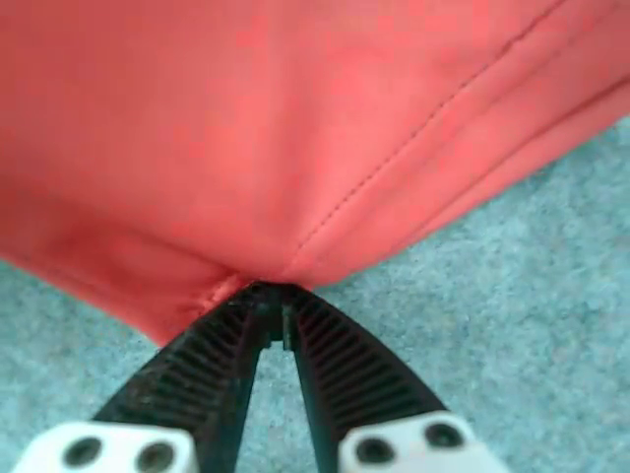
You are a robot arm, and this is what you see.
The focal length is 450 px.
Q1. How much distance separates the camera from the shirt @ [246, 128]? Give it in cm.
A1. 12.1cm

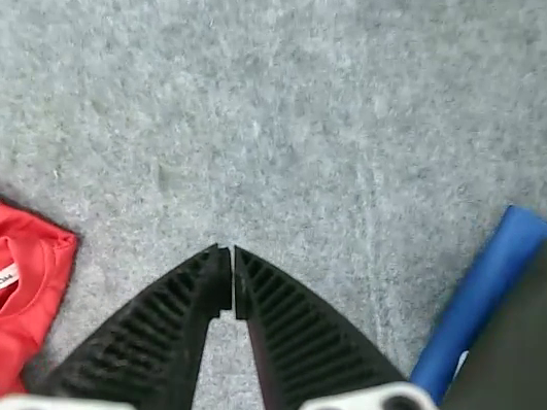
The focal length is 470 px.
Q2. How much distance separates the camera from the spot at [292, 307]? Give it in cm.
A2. 11.0cm

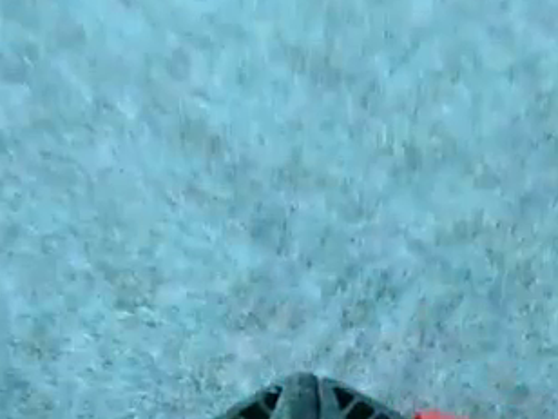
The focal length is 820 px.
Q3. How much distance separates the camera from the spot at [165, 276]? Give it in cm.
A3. 18.0cm

